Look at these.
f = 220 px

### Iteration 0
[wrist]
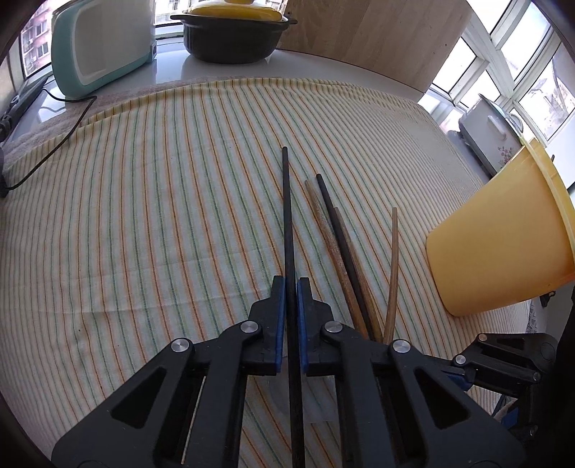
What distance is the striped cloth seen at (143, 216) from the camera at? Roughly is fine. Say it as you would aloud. Twelve centimetres.
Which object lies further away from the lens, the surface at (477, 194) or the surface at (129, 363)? The surface at (477, 194).
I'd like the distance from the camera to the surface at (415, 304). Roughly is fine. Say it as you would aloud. Fifteen centimetres.

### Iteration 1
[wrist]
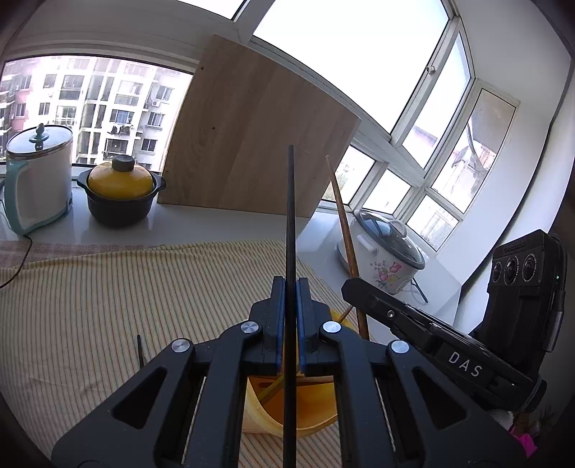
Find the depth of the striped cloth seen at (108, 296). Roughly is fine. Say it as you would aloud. Twenty-four centimetres.

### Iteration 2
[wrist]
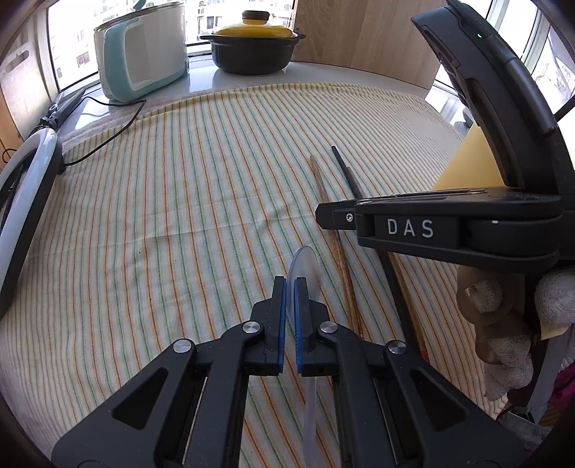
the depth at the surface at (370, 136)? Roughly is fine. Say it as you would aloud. Twenty-six centimetres.

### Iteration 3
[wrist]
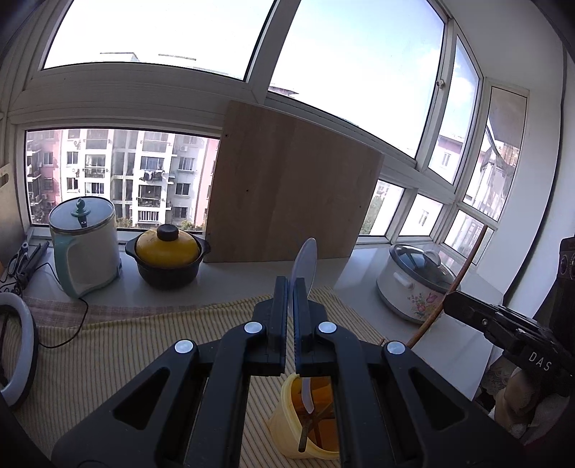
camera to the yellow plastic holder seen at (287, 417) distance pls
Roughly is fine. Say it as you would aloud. Sixteen centimetres.
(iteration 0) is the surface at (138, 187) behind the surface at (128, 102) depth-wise Nope.
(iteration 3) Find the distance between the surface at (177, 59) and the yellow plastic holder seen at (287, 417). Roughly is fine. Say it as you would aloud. Sixty-seven centimetres.
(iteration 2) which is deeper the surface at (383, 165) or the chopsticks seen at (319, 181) The surface at (383, 165).
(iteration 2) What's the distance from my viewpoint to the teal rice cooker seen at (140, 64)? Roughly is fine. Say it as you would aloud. Twenty centimetres.
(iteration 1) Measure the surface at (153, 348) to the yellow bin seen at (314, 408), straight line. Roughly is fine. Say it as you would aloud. Twenty-two centimetres.
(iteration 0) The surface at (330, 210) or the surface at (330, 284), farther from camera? The surface at (330, 210).
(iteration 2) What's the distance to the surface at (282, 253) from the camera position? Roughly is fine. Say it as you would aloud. Fifteen centimetres.
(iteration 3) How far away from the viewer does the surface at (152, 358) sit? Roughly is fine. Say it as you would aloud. Twenty-seven centimetres.
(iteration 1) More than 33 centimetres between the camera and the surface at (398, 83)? Yep.
